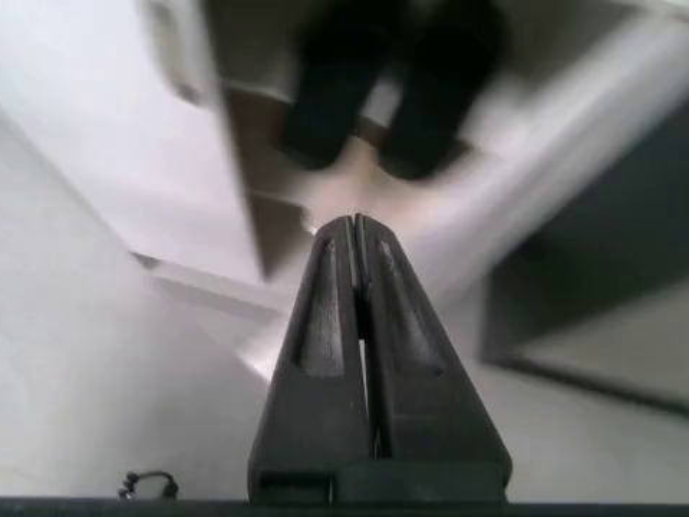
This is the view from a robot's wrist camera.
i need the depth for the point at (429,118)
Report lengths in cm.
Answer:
The estimated depth of the point at (429,118) from the camera is 43.4cm.
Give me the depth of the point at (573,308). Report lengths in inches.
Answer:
Along the camera's viewing axis, the point at (573,308) is 26.3in out.
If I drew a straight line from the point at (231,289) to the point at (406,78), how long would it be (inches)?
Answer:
The distance separating the point at (231,289) and the point at (406,78) is roughly 25.0in.
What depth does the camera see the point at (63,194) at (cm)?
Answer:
Along the camera's viewing axis, the point at (63,194) is 100.6cm out.
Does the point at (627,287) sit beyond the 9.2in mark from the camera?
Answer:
yes
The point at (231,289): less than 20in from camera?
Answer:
no
